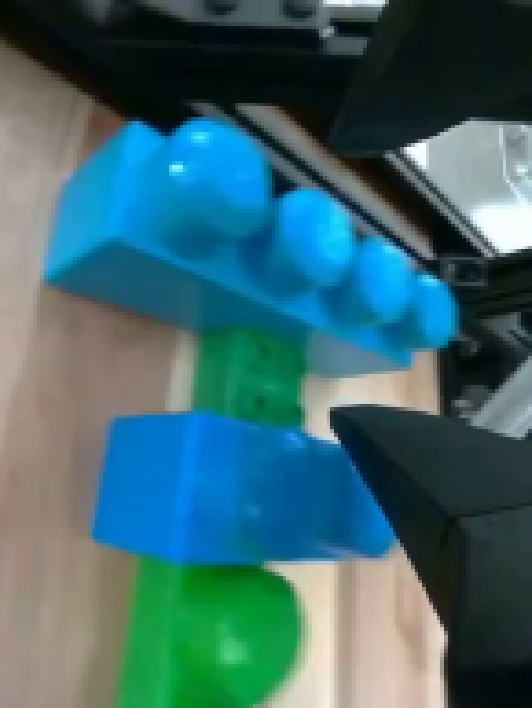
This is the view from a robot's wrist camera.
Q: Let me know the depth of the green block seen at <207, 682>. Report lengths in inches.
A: Approximately 4.3 in.
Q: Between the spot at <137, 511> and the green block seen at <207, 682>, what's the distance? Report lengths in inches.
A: Approximately 1.6 in.
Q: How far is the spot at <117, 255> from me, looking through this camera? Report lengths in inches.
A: Approximately 4.2 in.
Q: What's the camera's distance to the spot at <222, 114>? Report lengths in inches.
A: Approximately 6.3 in.
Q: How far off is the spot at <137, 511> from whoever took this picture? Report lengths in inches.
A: Approximately 4.3 in.
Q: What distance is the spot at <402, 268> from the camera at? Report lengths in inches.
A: Approximately 5.7 in.
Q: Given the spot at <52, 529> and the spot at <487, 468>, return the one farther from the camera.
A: The spot at <52, 529>.
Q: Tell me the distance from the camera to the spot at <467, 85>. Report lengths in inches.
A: Approximately 3.0 in.
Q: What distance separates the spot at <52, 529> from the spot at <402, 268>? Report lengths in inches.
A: Approximately 4.6 in.
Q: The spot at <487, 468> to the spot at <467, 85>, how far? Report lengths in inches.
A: Approximately 2.5 in.
